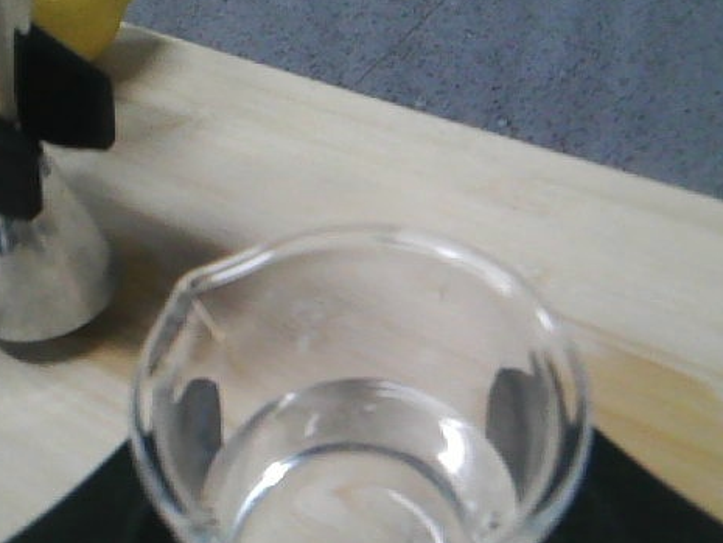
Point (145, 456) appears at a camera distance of 0.089 m.
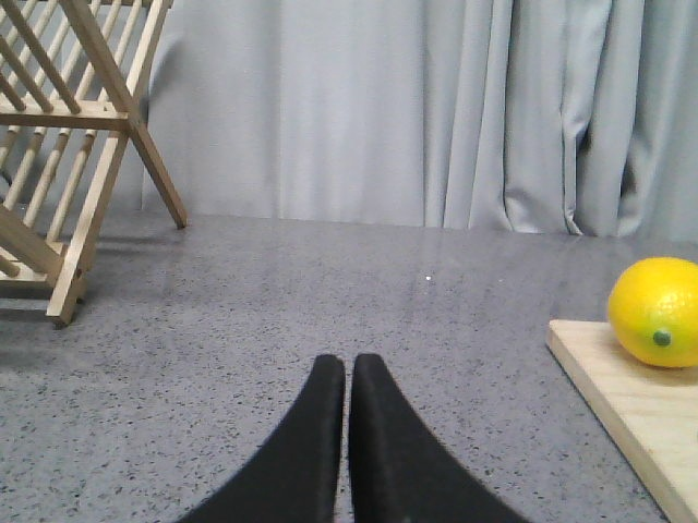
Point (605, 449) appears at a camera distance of 0.285 m.
